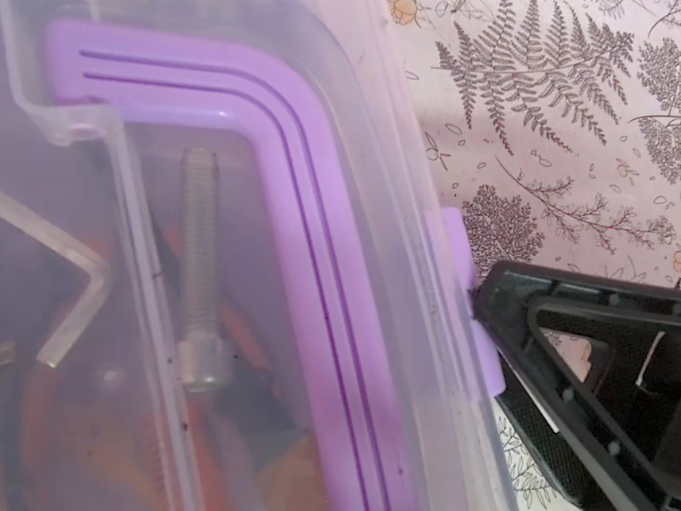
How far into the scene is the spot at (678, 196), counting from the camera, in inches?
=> 12.7 inches
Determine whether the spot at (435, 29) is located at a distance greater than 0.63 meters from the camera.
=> No
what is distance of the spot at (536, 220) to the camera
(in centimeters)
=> 28.7 centimeters
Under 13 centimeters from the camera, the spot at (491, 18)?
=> No
